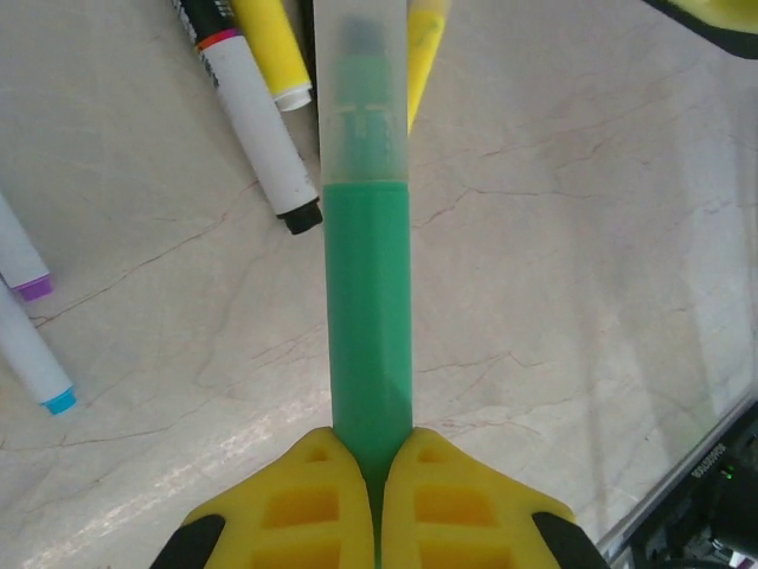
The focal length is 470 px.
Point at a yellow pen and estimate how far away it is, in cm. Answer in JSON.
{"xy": [262, 18], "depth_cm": 14.6}
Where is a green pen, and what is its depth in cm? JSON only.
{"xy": [361, 34], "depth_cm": 7.3}
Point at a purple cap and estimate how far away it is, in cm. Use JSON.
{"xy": [32, 291], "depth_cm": 12.8}
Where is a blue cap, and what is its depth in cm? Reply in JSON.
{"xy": [64, 402], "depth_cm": 13.7}
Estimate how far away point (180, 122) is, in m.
0.15
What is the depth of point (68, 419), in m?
0.14
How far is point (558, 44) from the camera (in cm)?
23.2
